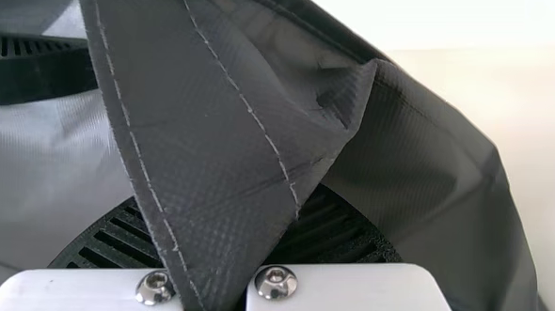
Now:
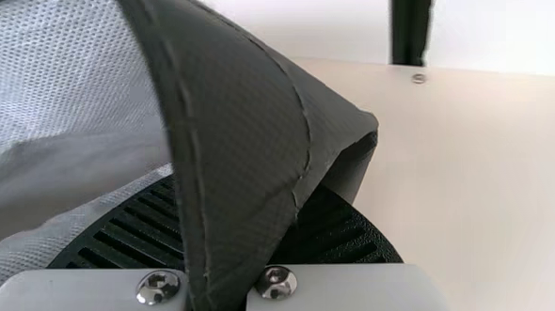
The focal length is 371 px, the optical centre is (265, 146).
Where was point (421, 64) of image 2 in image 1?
out of view
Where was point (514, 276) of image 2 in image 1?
out of view
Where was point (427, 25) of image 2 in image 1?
out of view
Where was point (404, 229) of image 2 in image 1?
out of view
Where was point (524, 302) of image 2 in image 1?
out of view
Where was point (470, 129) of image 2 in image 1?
out of view
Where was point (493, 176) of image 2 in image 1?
out of view
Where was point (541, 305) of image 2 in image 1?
out of view
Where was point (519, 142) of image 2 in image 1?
out of view
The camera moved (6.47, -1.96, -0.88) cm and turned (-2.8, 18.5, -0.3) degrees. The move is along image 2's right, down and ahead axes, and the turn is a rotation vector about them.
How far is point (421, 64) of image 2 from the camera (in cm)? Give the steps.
Same point in image 1: out of view, so can't triangulate
Estimated depth ≈ 44.7 cm
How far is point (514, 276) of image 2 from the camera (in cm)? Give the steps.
Same point in image 1: out of view, so can't triangulate
Estimated depth ≈ 32.9 cm
